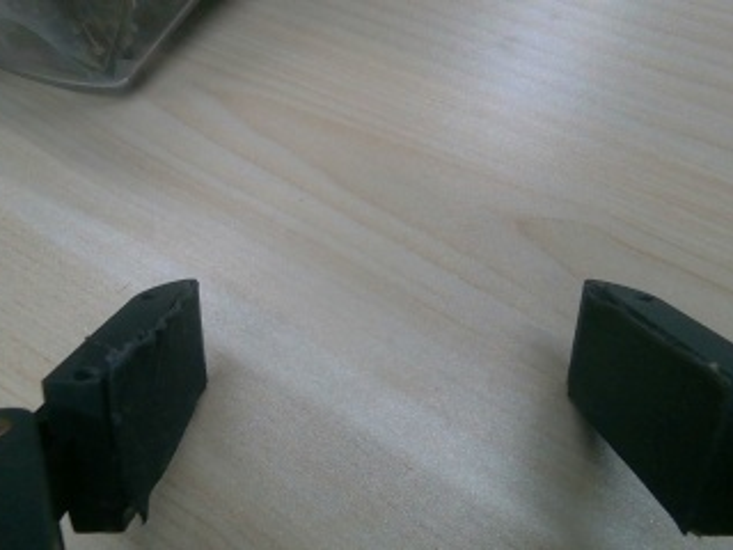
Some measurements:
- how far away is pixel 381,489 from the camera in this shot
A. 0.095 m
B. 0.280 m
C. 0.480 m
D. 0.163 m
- A
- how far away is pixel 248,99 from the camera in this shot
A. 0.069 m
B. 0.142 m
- B
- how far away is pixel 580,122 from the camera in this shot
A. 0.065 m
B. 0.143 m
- B
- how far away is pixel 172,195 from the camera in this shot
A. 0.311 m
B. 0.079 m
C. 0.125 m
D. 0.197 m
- C
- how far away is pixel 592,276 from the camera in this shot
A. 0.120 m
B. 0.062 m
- A
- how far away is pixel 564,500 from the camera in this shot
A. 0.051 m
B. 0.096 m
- B
